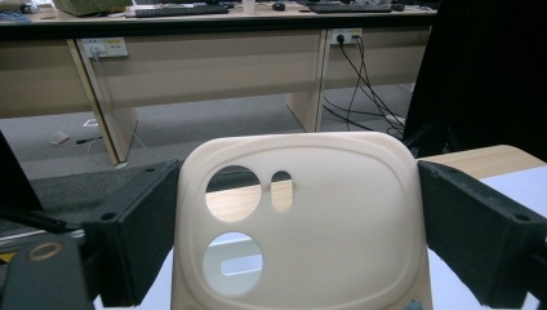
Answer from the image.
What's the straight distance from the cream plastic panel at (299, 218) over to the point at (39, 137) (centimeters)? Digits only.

228.2

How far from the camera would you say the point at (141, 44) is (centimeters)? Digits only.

131.0

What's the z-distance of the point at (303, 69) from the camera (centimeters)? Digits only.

160.0

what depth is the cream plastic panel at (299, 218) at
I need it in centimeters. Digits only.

9.1

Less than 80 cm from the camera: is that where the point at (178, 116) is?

no

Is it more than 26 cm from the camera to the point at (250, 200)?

yes

